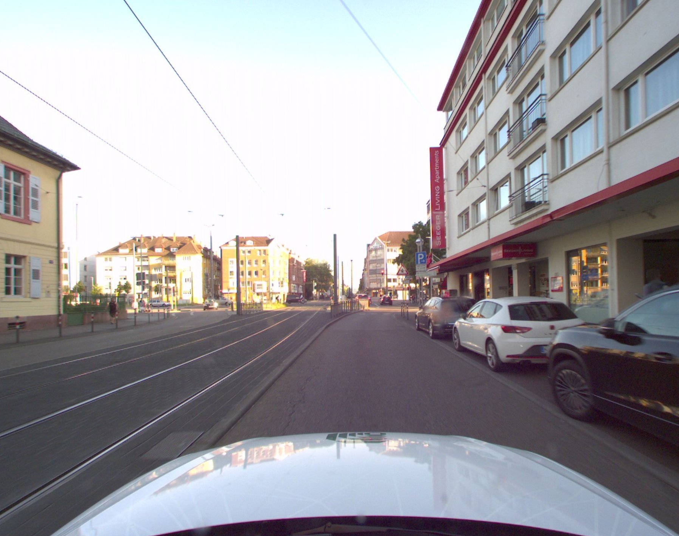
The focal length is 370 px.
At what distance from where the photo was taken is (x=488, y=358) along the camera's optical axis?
22.8ft

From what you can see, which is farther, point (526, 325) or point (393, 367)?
point (393, 367)

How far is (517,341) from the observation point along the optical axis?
613cm

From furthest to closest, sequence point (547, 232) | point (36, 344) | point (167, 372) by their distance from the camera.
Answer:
1. point (36, 344)
2. point (547, 232)
3. point (167, 372)

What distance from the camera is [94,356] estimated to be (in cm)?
970

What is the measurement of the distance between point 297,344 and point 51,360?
21.1 feet

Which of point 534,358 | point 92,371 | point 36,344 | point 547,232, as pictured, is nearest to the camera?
point 534,358

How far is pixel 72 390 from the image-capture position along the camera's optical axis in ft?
19.3

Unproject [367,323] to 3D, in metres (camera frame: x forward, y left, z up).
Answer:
(20.24, -1.66, -3.07)

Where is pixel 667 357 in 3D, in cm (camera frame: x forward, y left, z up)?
(293, -277, -74)

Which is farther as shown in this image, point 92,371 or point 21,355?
point 21,355

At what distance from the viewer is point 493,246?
1480 cm

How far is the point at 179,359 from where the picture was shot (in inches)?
345

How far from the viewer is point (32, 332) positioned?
17.5 metres

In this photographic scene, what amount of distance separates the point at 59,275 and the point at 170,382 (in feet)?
61.8

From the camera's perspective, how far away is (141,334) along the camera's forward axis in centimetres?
1641

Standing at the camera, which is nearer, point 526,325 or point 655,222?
point 526,325

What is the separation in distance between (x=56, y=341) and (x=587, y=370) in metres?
17.4

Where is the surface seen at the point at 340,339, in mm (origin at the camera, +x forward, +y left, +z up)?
(12951, -63, -2546)

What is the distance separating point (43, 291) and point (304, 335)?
1517cm

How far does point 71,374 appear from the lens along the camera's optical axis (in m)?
7.38

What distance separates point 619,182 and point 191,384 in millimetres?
8790

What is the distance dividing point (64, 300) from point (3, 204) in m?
5.62
